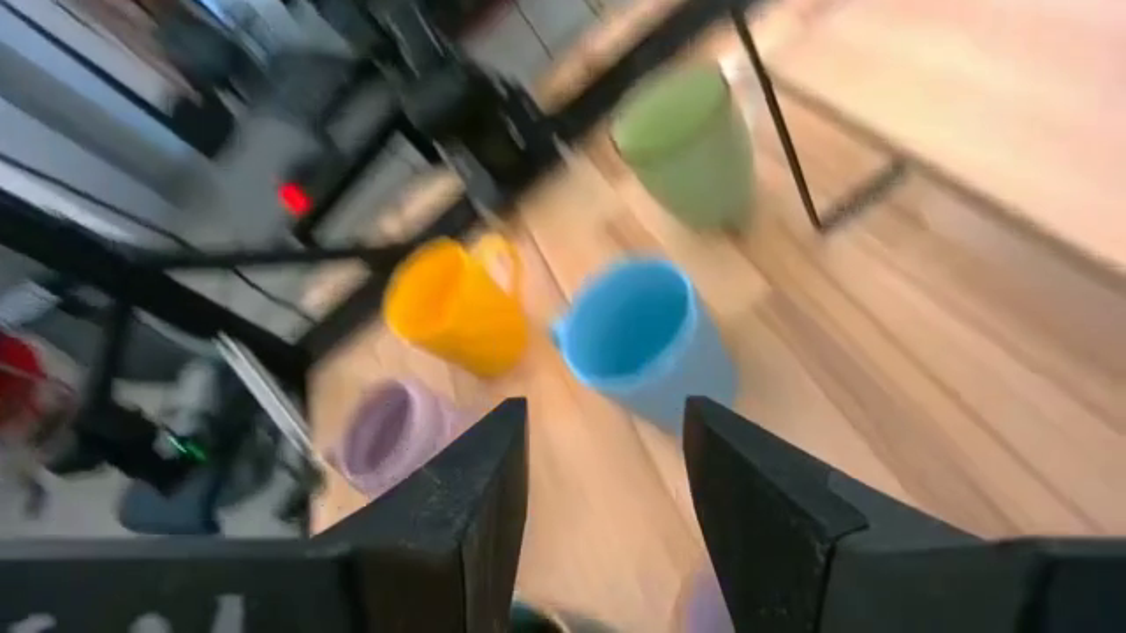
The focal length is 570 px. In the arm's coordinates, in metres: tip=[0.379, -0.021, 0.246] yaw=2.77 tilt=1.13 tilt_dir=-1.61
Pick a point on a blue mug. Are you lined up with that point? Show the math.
Blue mug: pixel (637, 334)
Where the gripper would land if it went straight down: (876, 626)
Error right in the picture ~ -0.089 m
Error up in the picture ~ 0.185 m
Picture right, in the arm's axes = (cos(yaw), sin(yaw)) = (cos(2.77), sin(2.77)) = (-0.932, 0.363)
Picture up, in the arm's axes = (-sin(yaw), cos(yaw)) = (-0.363, -0.932)
Move = error right * picture right + error up * picture up = -0.089 * (-0.932, 0.363) + 0.185 * (-0.363, -0.932) = (0.016, -0.205) m
Goal = tip + move = (0.379, -0.021) + (0.016, -0.205) = (0.395, -0.226) m
Length of the move = sqrt(0.016**2 + (-0.205)**2) = 0.206 m
Lined up (within 0.02 m)? 0.206 >= 0.02, so no
